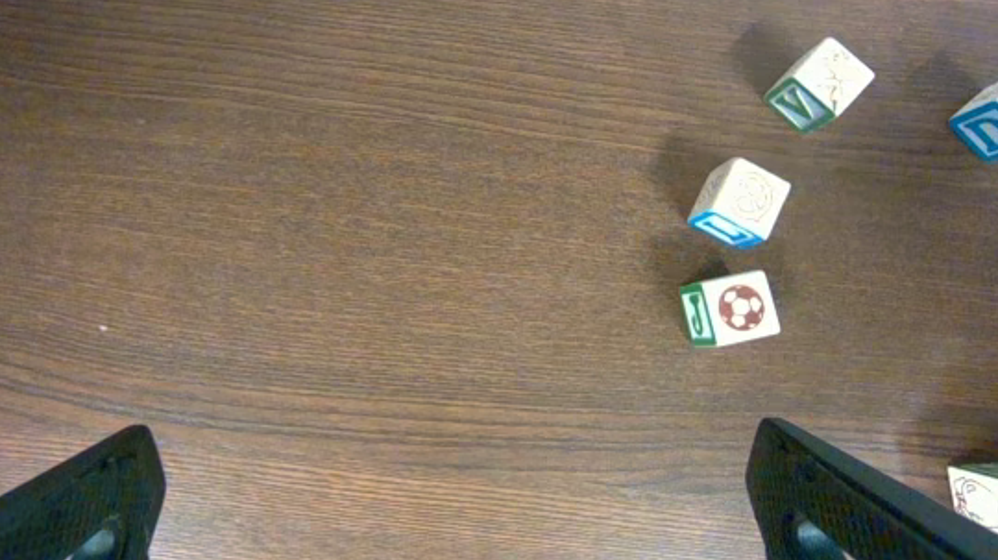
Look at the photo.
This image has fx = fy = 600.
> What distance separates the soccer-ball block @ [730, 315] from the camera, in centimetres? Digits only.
27.2
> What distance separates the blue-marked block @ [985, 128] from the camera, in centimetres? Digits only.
30.6
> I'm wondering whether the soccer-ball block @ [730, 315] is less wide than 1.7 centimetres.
No.
